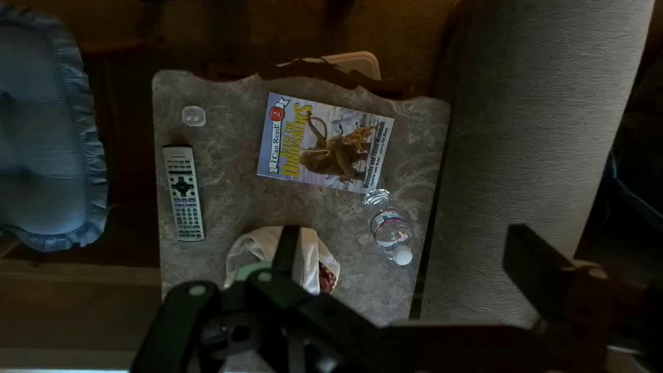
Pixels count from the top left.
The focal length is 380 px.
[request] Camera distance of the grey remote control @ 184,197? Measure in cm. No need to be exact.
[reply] Its depth is about 70 centimeters.
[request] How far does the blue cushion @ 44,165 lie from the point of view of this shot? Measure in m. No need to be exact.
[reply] About 0.78 meters.
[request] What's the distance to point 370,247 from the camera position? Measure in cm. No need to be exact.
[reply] Point 370,247 sits about 79 centimeters away.
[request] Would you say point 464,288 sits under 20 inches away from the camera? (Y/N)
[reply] N
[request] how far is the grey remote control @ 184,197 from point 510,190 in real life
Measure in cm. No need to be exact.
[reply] It comes to 61 centimeters.
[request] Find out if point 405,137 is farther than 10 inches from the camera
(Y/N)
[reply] Y
